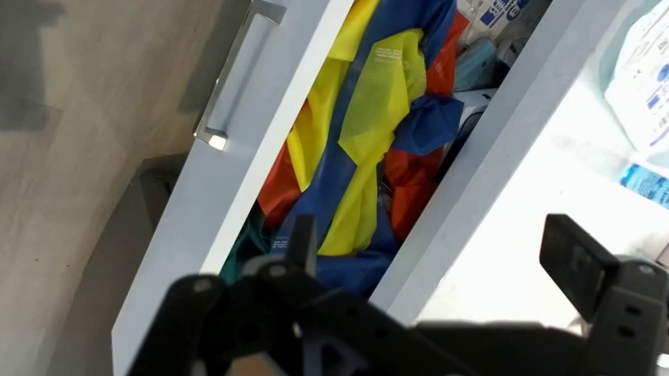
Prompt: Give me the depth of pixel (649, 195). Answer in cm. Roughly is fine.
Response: 47 cm.

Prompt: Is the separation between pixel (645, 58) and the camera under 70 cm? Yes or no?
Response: Yes.

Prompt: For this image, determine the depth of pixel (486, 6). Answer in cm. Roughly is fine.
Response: 42 cm.

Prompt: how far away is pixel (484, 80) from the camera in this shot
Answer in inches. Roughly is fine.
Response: 18 in.

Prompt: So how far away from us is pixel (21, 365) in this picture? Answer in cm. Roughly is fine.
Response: 131 cm.

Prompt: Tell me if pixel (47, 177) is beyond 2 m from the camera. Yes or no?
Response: No.

